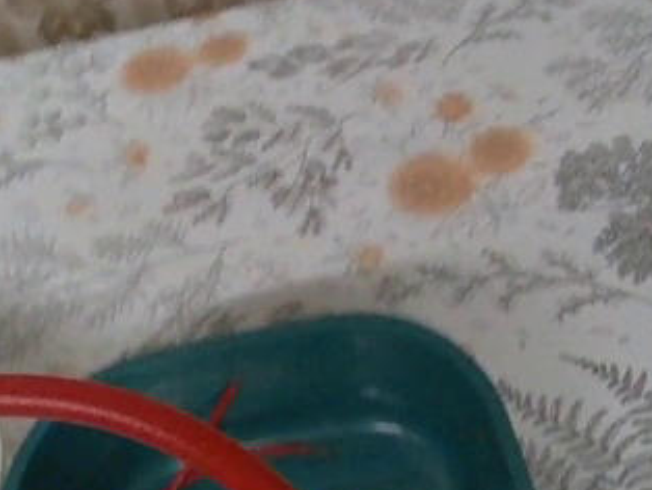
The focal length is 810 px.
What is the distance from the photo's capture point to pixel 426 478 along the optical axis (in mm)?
308

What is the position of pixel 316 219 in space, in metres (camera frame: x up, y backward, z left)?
(0.013, -0.394, 0.004)

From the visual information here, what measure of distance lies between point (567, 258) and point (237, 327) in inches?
5.98

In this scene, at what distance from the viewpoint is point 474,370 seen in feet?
0.870

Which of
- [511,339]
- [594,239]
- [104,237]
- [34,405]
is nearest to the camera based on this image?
[34,405]

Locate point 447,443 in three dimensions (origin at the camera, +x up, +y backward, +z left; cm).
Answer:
(-7.4, -30.5, -4.6)

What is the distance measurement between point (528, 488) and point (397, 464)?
0.080 m

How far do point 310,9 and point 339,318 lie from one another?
266 mm

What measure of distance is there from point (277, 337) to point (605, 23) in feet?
0.962

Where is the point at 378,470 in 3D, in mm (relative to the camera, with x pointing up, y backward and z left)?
(-87, -313, -20)

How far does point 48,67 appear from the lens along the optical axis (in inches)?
18.93

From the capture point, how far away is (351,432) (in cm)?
32.1

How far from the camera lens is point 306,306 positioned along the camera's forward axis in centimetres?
36.5

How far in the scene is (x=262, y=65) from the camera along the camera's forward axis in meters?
0.464

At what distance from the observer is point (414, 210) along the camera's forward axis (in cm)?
39.1

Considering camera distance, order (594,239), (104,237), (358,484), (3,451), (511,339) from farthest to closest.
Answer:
(104,237) → (594,239) → (511,339) → (358,484) → (3,451)

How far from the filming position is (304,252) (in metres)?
0.383

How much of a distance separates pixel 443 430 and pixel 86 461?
0.131 metres

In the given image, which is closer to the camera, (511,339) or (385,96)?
(511,339)

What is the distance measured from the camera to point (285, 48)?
471 millimetres

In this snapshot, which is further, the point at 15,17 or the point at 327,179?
the point at 15,17

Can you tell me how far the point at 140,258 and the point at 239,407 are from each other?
11.4cm
